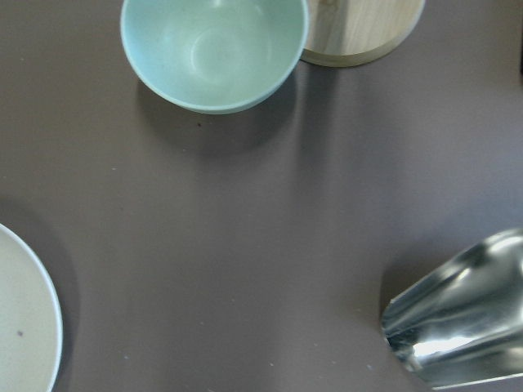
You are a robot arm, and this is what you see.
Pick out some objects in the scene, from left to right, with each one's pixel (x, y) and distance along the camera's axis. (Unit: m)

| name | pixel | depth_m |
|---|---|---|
| white plate | [31, 334] | 0.299 |
| light blue bowl | [206, 56] | 0.316 |
| round wooden board | [343, 33] | 0.312 |
| shiny metal cup | [461, 323] | 0.273 |

